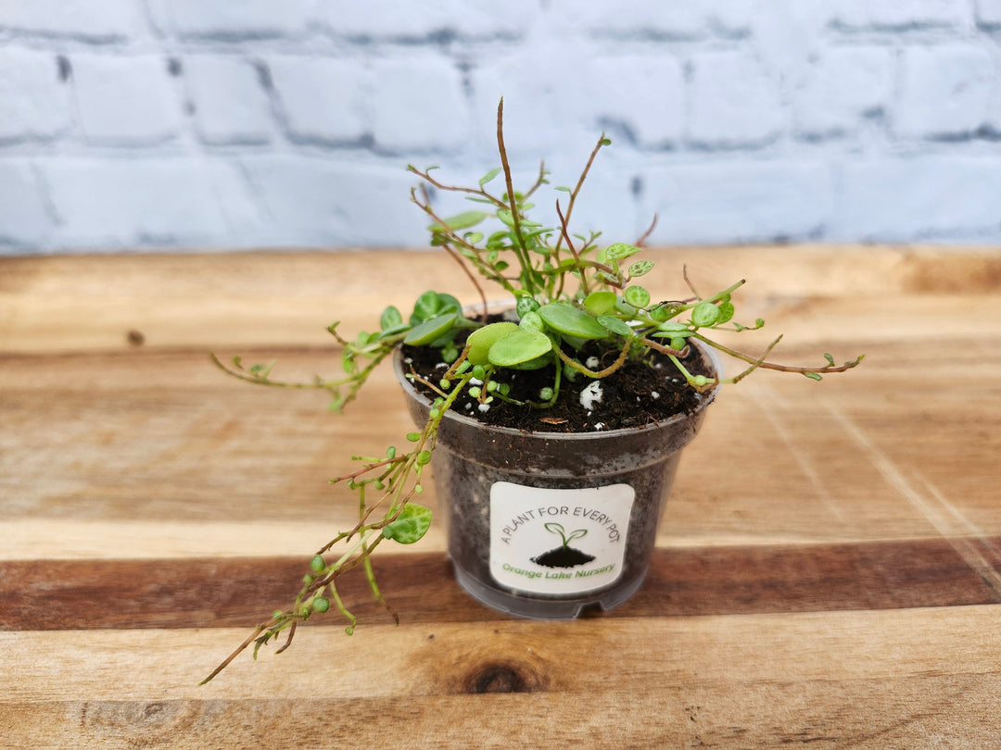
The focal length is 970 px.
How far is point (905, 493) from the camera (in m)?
0.254
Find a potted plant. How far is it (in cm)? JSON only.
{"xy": [525, 410], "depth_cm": 19.0}
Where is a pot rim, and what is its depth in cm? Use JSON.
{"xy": [563, 434], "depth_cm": 18.1}
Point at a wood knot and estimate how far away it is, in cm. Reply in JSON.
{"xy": [500, 680], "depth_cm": 19.9}
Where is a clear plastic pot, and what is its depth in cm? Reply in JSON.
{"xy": [552, 506], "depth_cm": 19.4}
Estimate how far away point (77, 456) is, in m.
0.275
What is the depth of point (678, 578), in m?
0.227
